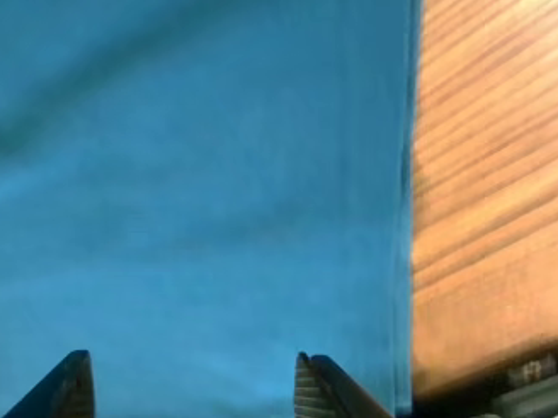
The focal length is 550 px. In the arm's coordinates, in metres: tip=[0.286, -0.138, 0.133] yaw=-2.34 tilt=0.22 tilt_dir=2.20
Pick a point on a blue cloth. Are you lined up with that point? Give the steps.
Blue cloth: at (39, 82)
Where the gripper would land: (224, 35)
Error right in the picture ≈ -0.077 m
Error up in the picture ≈ -0.022 m
Picture right, in the arm's axes = (cos(yaw), sin(yaw)) = (cos(-2.34), sin(-2.34)) = (-0.696, -0.718)
Picture up, in the arm's axes = (-sin(yaw), cos(yaw)) = (0.718, -0.696)
Move = error right · picture right + error up · picture up = -0.077 · (-0.696, -0.718) + (-0.022) · (0.718, -0.696) = (0.038, 0.071) m
New position = tip + move = (0.286, -0.138) + (0.038, 0.071) = (0.324, -0.067) m
Distance to move = √(0.038² + 0.071²) = 0.081 m
Lined up (within 0.02 m)? 0.081 ≥ 0.02, so no
